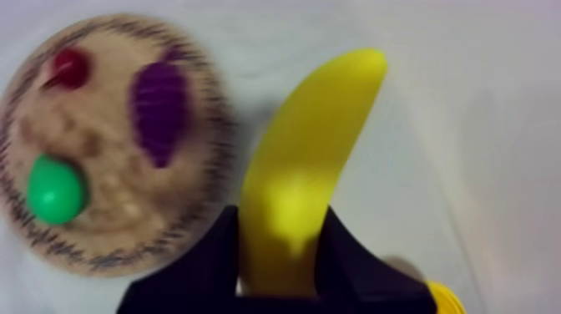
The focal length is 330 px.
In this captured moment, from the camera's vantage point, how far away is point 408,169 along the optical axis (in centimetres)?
43.7

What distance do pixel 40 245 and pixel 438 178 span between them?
537 mm

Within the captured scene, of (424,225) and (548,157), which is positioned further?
(424,225)

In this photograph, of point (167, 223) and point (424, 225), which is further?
point (424, 225)

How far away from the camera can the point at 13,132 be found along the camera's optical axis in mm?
278

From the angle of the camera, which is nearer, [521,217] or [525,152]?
[525,152]

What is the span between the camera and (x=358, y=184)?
16.14 inches

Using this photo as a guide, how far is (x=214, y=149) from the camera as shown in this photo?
1.148 feet

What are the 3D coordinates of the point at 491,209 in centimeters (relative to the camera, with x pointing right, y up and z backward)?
(29.0, -7.4, -39.8)

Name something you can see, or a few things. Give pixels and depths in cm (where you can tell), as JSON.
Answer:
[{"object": "yellow banana", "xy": [310, 159]}, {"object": "round wooden board", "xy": [108, 159], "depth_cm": 32.1}, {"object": "yellow basket", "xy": [442, 297], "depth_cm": 33.6}]

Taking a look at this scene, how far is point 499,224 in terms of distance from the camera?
0.39 m

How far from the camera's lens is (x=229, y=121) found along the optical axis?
0.36 m

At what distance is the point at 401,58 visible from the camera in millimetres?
416

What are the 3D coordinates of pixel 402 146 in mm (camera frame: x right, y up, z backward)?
(159, 16, -437)

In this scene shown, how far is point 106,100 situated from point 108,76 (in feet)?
0.10

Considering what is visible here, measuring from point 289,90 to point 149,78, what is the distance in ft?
0.56

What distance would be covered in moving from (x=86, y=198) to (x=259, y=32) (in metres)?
0.29

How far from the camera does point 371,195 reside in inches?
16.31
